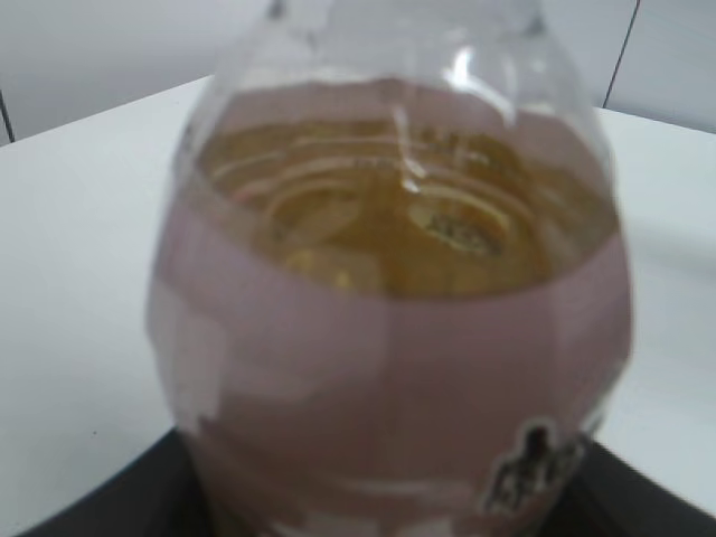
From the lens, pixel column 76, row 291 is about 10.4 inches away.
The camera's distance to pixel column 693, row 160 comes out to 18.8 inches.
Measured from the camera, pixel column 697, row 91 is 22.0 inches away.
Comparing how far pixel column 672, row 479 and pixel column 95, row 20 are from the camera, the nearer is pixel column 672, row 479.
The real-world distance between pixel column 95, row 20 and pixel column 58, row 226 is approximately 12.1 inches.
